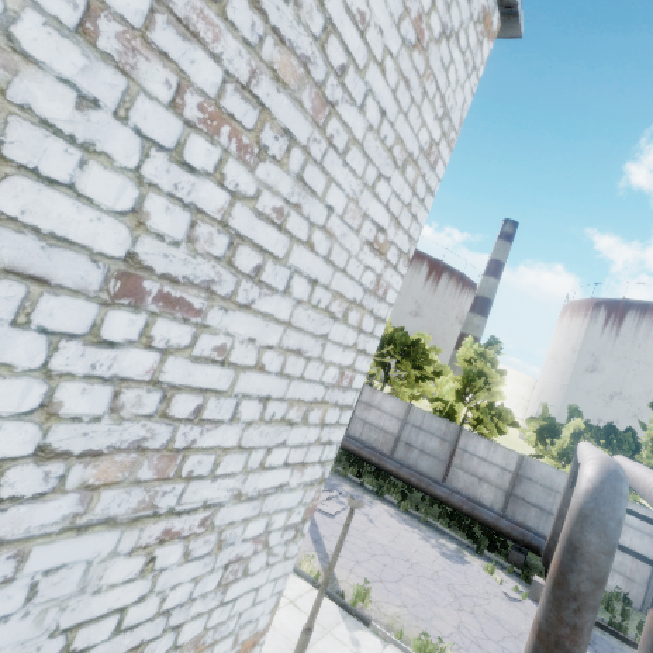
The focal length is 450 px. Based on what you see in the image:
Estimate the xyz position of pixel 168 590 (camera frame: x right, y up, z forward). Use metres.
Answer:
(-1.40, -2.35, 4.38)

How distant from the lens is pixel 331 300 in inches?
199

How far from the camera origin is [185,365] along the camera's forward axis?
11.9ft

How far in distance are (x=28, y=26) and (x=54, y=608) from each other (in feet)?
11.9

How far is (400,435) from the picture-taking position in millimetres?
23710

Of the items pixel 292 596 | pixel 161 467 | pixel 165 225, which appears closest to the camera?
pixel 165 225

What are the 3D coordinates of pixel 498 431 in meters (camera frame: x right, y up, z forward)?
(9.28, -5.53, 24.08)

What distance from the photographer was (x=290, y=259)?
4.24 meters

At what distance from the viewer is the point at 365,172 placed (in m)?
4.78

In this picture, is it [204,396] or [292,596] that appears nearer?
[204,396]

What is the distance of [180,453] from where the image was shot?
3926mm

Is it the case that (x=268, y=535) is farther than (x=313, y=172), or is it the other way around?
(x=268, y=535)

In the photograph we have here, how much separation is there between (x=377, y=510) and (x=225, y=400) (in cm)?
1540

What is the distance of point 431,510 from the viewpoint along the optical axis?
20.5m

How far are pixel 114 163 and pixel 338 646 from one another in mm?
9888

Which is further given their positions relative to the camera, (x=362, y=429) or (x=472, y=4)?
(x=362, y=429)

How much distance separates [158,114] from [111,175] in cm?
48

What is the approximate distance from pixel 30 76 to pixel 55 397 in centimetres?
179

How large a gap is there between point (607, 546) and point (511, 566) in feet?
43.4

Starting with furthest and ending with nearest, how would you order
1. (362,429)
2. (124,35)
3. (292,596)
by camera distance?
1. (362,429)
2. (292,596)
3. (124,35)

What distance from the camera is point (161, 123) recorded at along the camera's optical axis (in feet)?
9.16

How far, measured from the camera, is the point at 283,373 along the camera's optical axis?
4755 mm

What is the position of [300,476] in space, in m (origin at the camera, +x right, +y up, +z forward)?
(-0.30, -1.82, 5.76)
